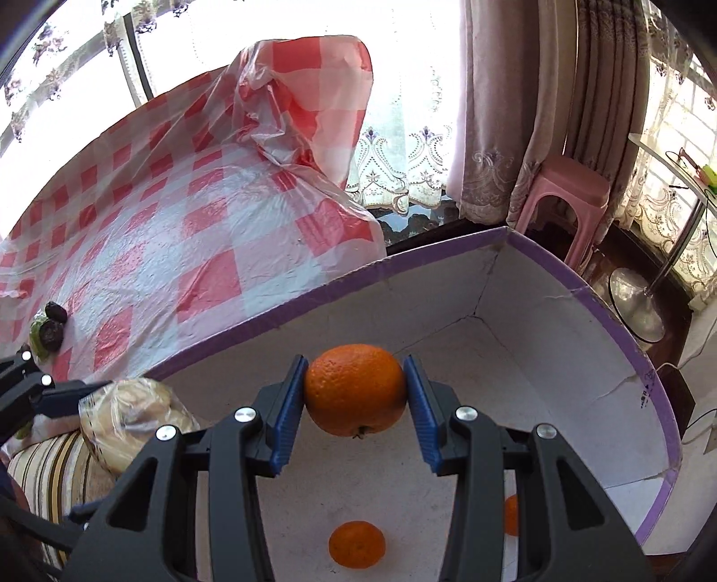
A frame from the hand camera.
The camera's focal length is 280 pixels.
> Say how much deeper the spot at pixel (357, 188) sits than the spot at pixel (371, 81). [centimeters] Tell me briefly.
Around 75.1 cm, I think.
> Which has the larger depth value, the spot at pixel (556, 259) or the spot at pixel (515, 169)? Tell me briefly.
the spot at pixel (515, 169)
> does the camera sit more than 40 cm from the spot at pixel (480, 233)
no
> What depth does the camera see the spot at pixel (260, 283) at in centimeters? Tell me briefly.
It's roughly 18.3 cm from the lens.
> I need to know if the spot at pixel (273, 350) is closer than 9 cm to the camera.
no
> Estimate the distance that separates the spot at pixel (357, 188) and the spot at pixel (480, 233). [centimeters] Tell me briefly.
~91.6 cm
